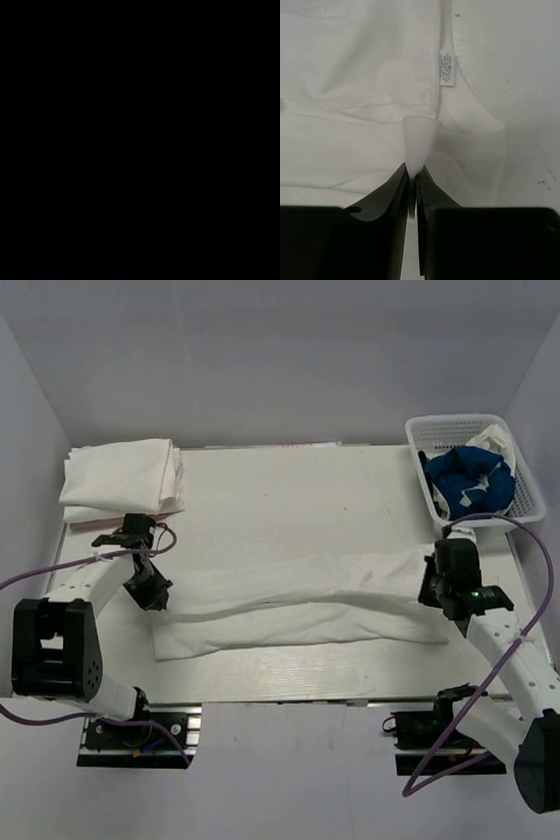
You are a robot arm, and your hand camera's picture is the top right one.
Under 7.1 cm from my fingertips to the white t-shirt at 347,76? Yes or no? no
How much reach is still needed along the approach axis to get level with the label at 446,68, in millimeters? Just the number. 102
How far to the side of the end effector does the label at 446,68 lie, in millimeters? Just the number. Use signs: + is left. -27
